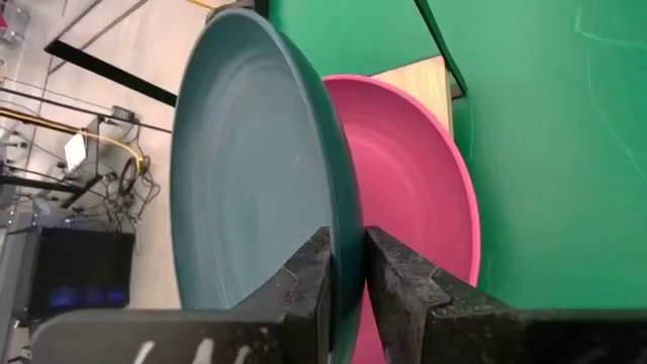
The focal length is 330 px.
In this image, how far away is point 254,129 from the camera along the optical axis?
17.0 cm

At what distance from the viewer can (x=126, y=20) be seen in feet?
8.595

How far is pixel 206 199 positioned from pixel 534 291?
0.633 ft

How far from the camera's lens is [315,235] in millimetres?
94

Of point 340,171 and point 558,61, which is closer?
point 340,171

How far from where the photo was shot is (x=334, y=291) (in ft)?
0.268

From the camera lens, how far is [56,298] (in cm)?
178.5

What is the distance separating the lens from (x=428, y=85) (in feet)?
0.544

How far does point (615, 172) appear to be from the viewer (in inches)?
5.96

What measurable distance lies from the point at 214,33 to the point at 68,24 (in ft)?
15.117

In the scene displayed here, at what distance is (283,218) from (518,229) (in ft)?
0.406

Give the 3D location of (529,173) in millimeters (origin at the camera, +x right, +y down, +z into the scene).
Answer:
(108, -6, 173)

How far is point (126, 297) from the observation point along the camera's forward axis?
2041mm

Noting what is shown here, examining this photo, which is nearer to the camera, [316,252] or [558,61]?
[316,252]

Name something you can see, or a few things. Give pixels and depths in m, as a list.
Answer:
- magenta plate [414,182]: 0.169 m

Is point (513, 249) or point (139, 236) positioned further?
point (139, 236)

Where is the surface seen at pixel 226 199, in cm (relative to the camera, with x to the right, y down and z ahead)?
(-6.0, 0.9, 19.7)

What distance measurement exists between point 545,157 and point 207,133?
191 mm
